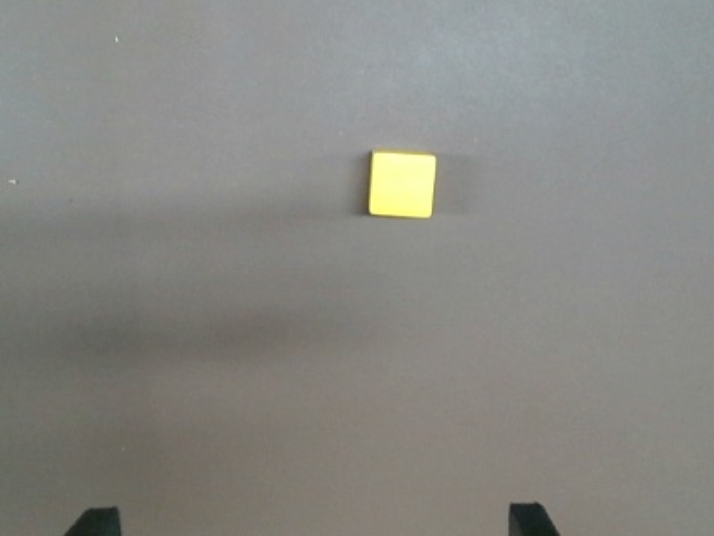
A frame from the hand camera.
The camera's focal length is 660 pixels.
The block at pixel column 402, row 184 is how far from the camera (cm)? No need to be exact. Leave out the unit. Answer: 53
The surface at column 96, row 441 is how far from the camera (cm)? No need to be exact. Leave out the unit. Answer: 63
The surface at column 153, row 436 is how far from the camera (cm)? No need to be exact. Leave out the unit. Answer: 63
The surface at column 94, row 332 is how far from the camera (cm)? No need to be exact. Leave out the unit. Answer: 60
The surface at column 575, row 128 is how far from the camera (cm)? No need to be exact. Leave out the unit. Answer: 56
The surface at column 597, row 114 is how far from the camera (cm)? No need to be exact. Leave out the unit. Answer: 56
At what distance from the camera does the surface at column 140, row 409 appear (cm)? No need to be exact. Leave out the unit. Answer: 62
